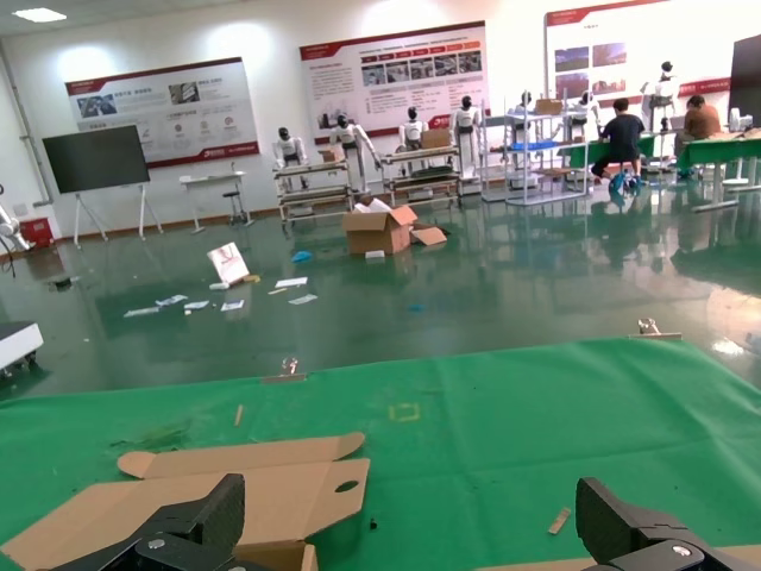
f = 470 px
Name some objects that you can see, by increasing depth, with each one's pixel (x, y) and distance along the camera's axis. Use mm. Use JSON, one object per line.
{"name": "brown cardboard box", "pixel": [296, 489], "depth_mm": 477}
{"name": "white paper bag", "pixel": [227, 261], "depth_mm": 3958}
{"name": "brown cardboard box", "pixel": [365, 232], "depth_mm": 4346}
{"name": "brown cardboard box", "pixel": [543, 106], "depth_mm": 6255}
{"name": "wall poster board", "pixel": [611, 50], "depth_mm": 6315}
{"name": "white humanoid robot", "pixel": [660, 95], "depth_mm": 6413}
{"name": "red box", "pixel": [38, 232], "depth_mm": 6638}
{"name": "black television screen", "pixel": [109, 157], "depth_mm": 6703}
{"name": "wall poster board", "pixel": [200, 112], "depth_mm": 6729}
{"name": "brown cardboard box", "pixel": [436, 138], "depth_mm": 6869}
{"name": "wall poster board", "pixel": [373, 81], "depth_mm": 6944}
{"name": "white humanoid robot", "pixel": [465, 124], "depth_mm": 6964}
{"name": "white humanoid robot", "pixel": [289, 151], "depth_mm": 7031}
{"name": "white humanoid robot", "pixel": [352, 138], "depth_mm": 7063}
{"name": "white humanoid robot", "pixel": [410, 132], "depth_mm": 7076}
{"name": "black stool", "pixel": [239, 214], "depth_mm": 7226}

